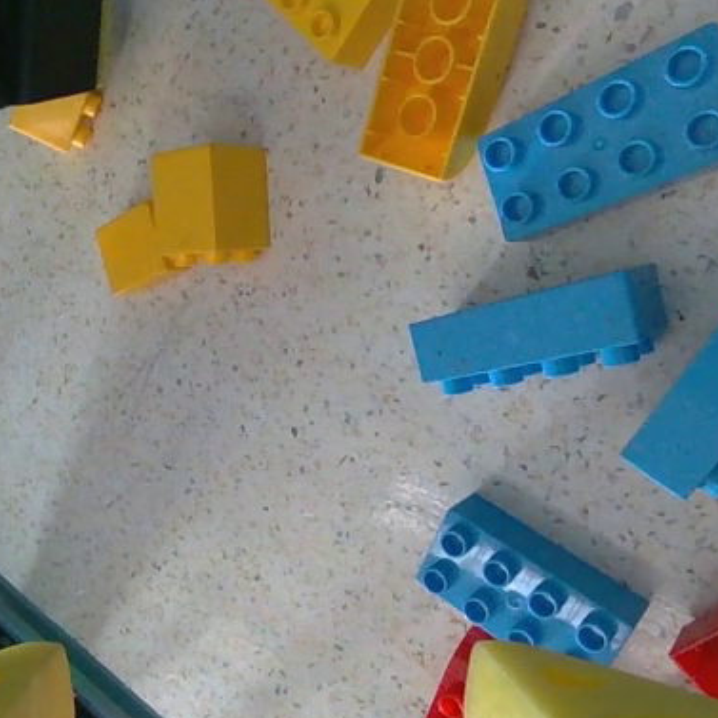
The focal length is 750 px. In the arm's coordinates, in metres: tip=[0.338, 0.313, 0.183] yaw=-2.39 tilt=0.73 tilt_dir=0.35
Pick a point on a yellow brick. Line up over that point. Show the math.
Yellow brick: pixel (463, 8)
Spot straight below the gripper: (629, 429)
Gap right in the picture ~ -0.048 m
Gap up in the picture ~ 0.121 m
Picture right, in the arm's axes = (cos(yaw), sin(yaw)) = (cos(-2.39), sin(-2.39)) = (-0.731, -0.683)
Picture up, in the arm's axes = (-sin(yaw), cos(yaw)) = (0.683, -0.731)
Move = gap right * picture right + gap up * picture up = -0.048 * (-0.731, -0.683) + 0.121 * (0.683, -0.731) = (0.118, -0.056) m
Goal = tip + move = (0.338, 0.313) + (0.118, -0.056) = (0.456, 0.257) m
Distance to move = sqrt(0.118**2 + (-0.056)**2) = 0.131 m
Lined up to begin with (within 0.02 m)? 0.131 >= 0.02, so no
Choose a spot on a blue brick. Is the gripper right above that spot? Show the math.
Blue brick: pixel (665, 119)
Spot straight below the gripper: (629, 429)
Gap right in the picture ~ 0.008 m
Gap up in the picture ~ 0.084 m
Picture right, in the arm's axes = (cos(yaw), sin(yaw)) = (cos(-2.39), sin(-2.39)) = (-0.731, -0.683)
Picture up, in the arm's axes = (-sin(yaw), cos(yaw)) = (0.683, -0.731)
Move = gap right * picture right + gap up * picture up = 0.008 * (-0.731, -0.683) + 0.084 * (0.683, -0.731) = (0.052, -0.067) m
Goal = tip + move = (0.338, 0.313) + (0.052, -0.067) = (0.390, 0.246) m
Distance to move = sqrt(0.052**2 + (-0.067)**2) = 0.085 m
Lined up (within 0.02 m)? 0.085 >= 0.02, so no
